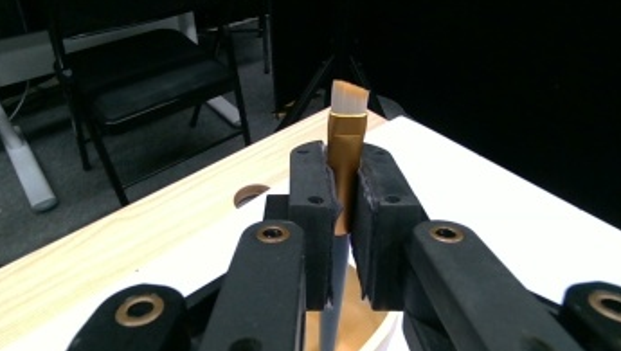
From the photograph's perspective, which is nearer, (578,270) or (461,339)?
(461,339)

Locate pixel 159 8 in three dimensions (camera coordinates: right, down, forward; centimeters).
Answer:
(-33.2, -36.8, 85.6)

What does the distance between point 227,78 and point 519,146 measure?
80.2 cm

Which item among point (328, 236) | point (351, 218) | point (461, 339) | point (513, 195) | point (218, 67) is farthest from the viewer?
point (218, 67)

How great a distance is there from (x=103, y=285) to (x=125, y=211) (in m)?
0.092

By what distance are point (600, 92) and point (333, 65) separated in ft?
2.619

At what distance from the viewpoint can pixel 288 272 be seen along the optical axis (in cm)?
6.4

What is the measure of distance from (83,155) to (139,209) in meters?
1.016

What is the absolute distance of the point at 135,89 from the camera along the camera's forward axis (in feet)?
3.233

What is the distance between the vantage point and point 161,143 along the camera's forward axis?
4.806 feet

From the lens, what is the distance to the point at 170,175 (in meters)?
1.338

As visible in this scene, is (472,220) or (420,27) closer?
(472,220)

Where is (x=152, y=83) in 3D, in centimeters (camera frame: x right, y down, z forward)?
(-40.8, -23.7, 100.7)

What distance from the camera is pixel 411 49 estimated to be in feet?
3.918

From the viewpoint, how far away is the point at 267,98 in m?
1.718

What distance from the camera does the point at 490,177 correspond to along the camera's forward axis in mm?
461

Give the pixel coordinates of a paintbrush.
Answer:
(341,222)

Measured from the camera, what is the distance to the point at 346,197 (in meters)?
0.104
